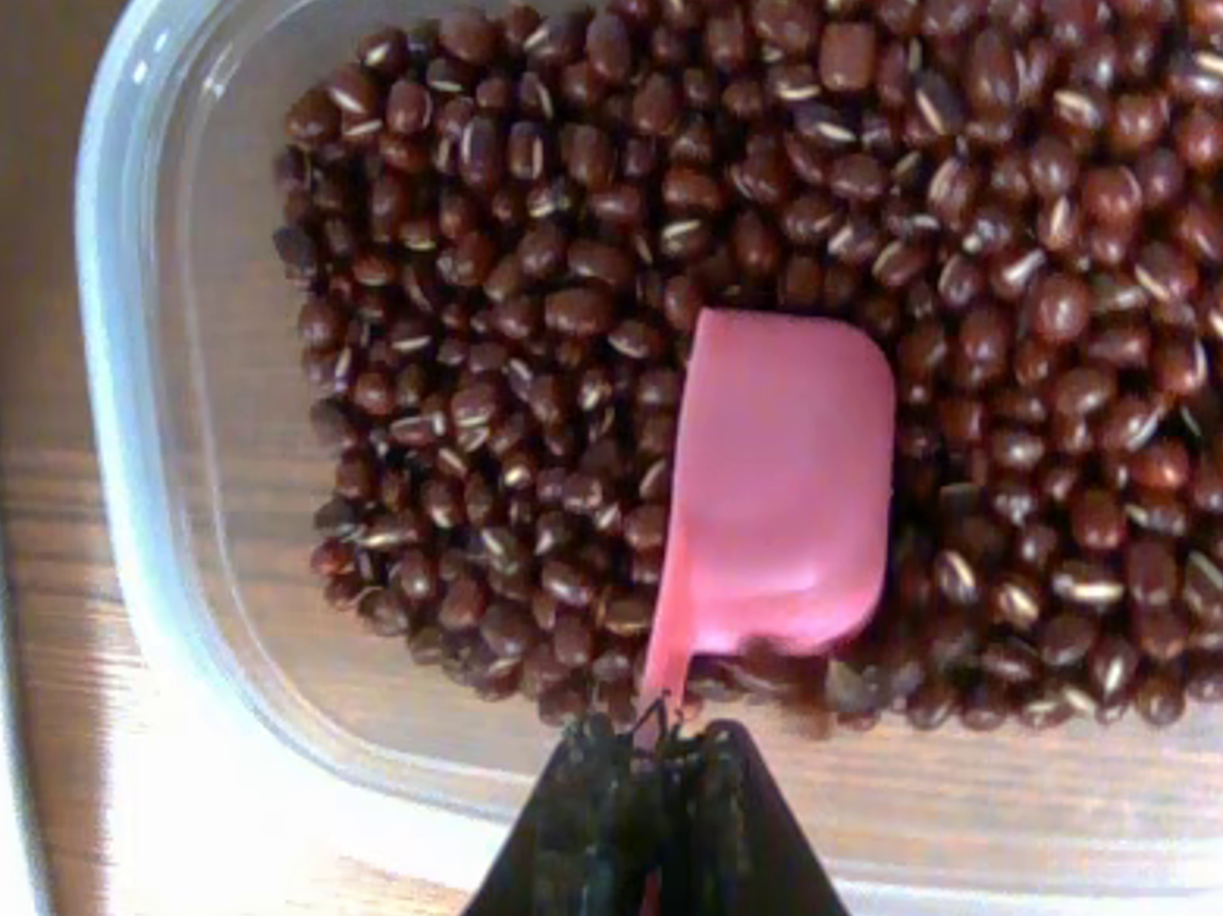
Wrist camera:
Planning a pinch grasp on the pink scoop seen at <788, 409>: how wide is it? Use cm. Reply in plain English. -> For the pink scoop seen at <788, 409>, the width is 2.4cm.
